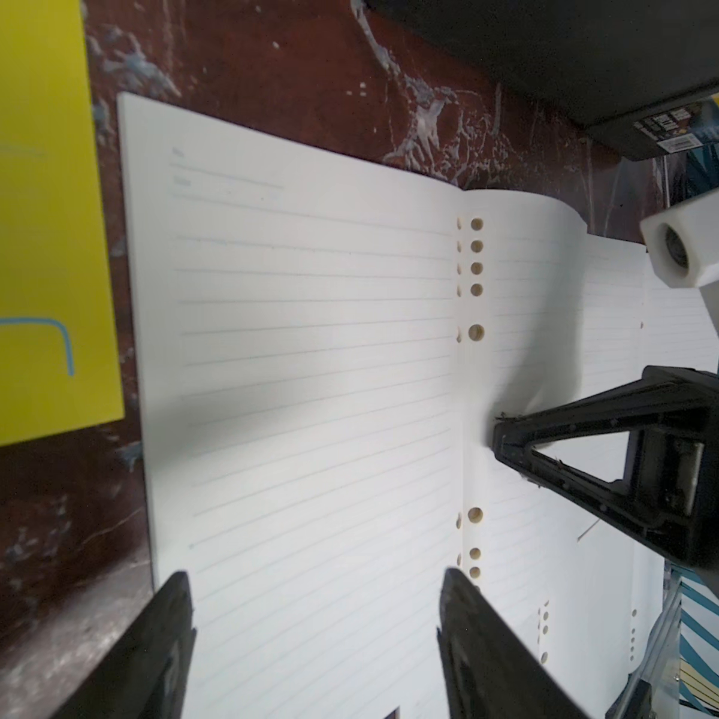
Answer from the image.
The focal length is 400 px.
<question>distance gripper fingertips→the notebook at column 302, row 348? In cm, please.</question>
<answer>6.8 centimetres away.</answer>
